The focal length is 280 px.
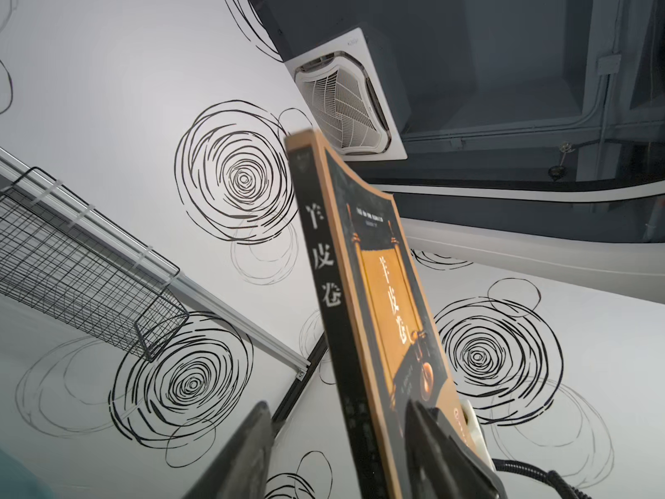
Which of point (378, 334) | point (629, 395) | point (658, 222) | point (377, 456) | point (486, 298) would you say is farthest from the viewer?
point (658, 222)

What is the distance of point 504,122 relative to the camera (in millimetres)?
2055

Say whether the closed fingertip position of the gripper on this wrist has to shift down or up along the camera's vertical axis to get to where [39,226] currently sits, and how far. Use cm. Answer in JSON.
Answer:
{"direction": "up", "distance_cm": 8.6}

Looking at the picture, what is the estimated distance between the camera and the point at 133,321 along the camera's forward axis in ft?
1.921

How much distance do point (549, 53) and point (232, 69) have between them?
2.287 meters

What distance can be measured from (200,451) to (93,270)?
51.5 cm

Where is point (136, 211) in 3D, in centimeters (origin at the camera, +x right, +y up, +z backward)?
(-38.3, 6.8, -55.7)

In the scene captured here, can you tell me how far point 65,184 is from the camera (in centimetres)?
48.4

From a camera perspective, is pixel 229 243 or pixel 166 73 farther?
pixel 229 243

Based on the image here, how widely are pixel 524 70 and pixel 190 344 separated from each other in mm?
2649

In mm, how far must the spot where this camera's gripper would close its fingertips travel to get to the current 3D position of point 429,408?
92

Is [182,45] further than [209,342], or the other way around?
[209,342]

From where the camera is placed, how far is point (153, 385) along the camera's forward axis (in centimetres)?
63.6

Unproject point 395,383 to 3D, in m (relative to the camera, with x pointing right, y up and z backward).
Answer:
(0.027, -0.053, -0.116)

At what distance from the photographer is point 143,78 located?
1.738ft

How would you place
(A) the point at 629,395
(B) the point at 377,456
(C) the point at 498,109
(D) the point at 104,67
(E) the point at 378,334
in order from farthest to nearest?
(C) the point at 498,109, (A) the point at 629,395, (D) the point at 104,67, (E) the point at 378,334, (B) the point at 377,456

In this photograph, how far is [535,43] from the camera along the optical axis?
6.198ft

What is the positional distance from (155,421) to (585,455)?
90.5cm

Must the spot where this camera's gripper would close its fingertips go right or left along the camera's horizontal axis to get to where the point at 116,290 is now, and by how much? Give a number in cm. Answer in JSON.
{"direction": "left", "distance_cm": 41.3}

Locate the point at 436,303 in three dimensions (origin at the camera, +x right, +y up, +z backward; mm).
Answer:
(322, -158, -852)

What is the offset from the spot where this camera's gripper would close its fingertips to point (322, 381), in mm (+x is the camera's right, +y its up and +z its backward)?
(-32, -346, -803)

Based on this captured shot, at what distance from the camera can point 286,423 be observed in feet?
2.873

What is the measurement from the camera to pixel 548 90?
2013 mm

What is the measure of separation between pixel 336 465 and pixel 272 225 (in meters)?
0.622

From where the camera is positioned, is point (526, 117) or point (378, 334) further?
point (526, 117)

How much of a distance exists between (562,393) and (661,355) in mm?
195

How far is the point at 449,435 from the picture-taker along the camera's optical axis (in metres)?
0.163
